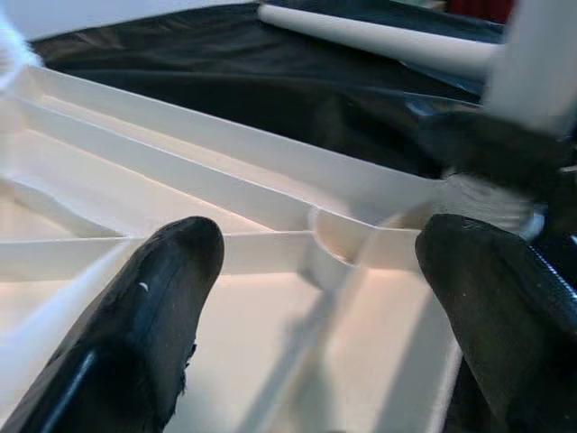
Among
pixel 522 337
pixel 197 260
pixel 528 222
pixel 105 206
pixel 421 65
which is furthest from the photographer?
pixel 421 65

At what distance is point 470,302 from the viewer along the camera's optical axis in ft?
0.257

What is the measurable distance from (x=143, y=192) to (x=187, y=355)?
18.2 centimetres

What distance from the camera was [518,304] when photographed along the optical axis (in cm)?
6.3

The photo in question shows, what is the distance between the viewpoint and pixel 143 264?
70mm

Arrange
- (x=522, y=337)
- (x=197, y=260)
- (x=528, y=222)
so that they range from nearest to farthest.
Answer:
1. (x=522, y=337)
2. (x=197, y=260)
3. (x=528, y=222)

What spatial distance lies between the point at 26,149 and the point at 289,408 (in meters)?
0.263

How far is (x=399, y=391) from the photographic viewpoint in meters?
0.152

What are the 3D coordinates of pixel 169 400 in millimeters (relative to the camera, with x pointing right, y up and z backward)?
(-24, -36, -70)

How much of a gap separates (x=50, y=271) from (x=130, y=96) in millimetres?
154

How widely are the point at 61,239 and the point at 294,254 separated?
0.443ft

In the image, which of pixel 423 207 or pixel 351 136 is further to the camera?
pixel 351 136

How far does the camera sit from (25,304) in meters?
0.174

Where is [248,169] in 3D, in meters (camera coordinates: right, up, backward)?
(-0.031, 0.032, -0.256)

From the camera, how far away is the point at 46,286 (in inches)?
7.27

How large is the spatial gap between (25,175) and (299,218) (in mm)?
192

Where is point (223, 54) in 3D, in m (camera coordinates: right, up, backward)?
(-0.082, 0.189, -0.430)

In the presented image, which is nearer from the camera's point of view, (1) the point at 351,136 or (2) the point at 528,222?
(2) the point at 528,222

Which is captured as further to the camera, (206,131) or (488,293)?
(206,131)

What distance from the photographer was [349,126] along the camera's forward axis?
29.1cm

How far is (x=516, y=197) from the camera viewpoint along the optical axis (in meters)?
0.168

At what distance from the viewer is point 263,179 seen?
247mm
